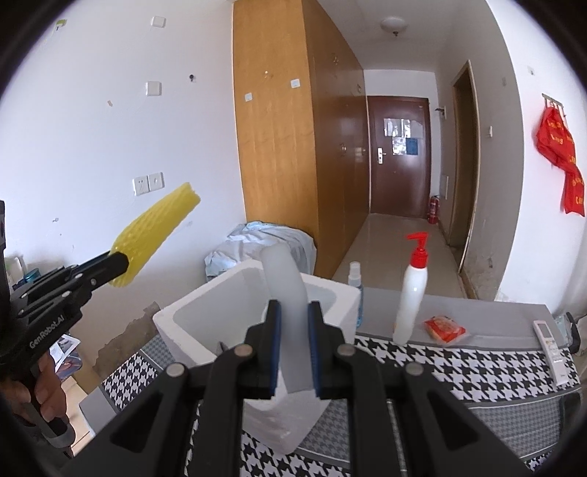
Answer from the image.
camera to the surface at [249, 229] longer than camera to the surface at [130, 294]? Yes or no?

yes

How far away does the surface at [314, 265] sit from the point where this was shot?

Depth: 1.53 m.

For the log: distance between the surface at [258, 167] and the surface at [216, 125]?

Roughly 0.43 m.

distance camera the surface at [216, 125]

Close to 1.25 m.

